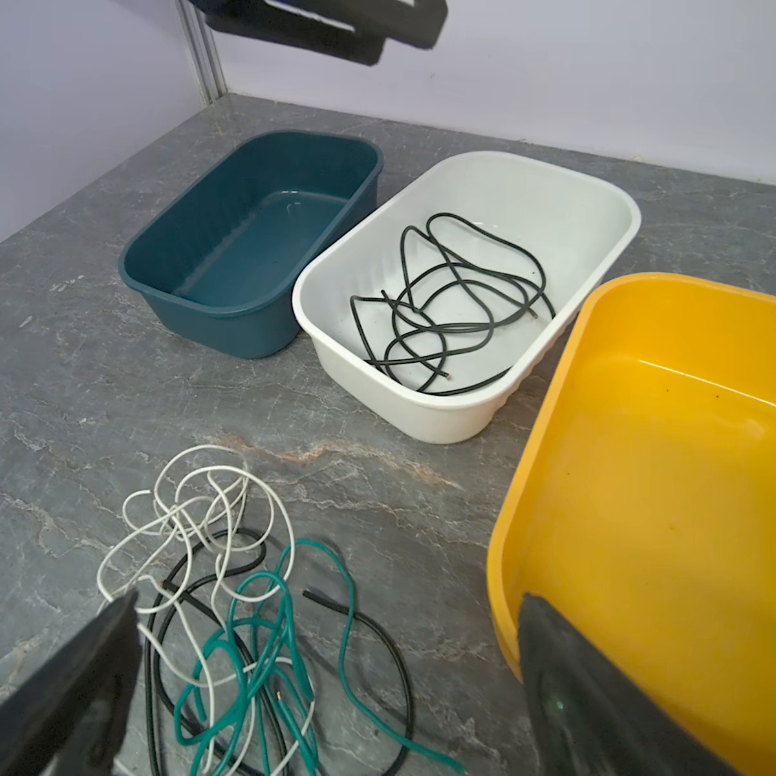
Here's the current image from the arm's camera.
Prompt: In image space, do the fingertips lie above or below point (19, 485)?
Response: below

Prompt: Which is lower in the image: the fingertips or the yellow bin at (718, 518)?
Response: the fingertips

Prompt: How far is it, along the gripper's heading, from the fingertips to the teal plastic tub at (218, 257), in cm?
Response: 39.0cm

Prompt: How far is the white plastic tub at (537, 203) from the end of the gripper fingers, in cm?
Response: 38.0cm

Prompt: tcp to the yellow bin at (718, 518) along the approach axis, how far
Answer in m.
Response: 0.117m

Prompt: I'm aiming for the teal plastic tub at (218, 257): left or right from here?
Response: left

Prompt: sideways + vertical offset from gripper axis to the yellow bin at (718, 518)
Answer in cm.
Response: right 21.9cm, down 8.8cm

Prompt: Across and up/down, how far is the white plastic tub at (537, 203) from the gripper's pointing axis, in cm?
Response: right 18.5cm, up 4.1cm

